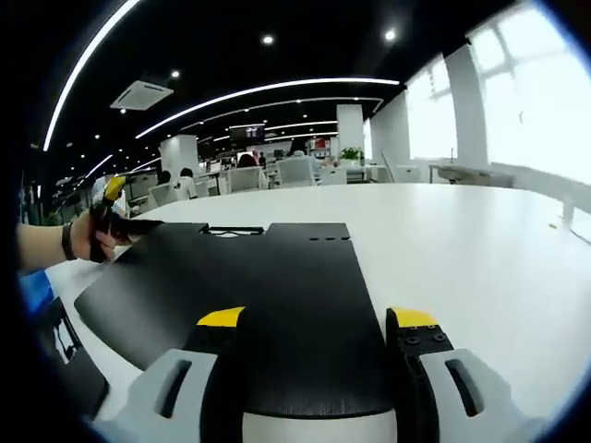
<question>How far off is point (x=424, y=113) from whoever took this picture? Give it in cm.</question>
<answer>287.6 cm</answer>
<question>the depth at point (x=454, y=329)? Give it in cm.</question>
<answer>9.6 cm</answer>
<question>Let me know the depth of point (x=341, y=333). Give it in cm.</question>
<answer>9.0 cm</answer>
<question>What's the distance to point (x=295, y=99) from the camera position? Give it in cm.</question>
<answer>455.7 cm</answer>
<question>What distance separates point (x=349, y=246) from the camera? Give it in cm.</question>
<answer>18.6 cm</answer>
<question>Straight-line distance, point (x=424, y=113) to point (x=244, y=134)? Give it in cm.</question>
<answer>332.1 cm</answer>
